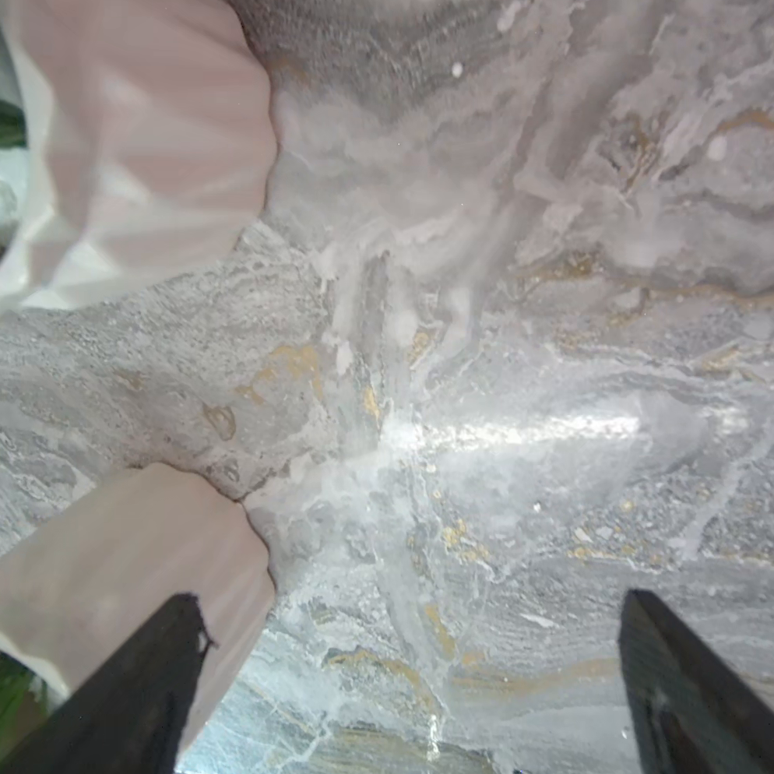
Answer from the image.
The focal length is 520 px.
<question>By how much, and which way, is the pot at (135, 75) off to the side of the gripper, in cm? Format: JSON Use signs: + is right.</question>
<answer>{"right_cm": -5.8}</answer>
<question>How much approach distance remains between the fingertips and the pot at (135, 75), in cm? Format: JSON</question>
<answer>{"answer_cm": 5.9}</answer>
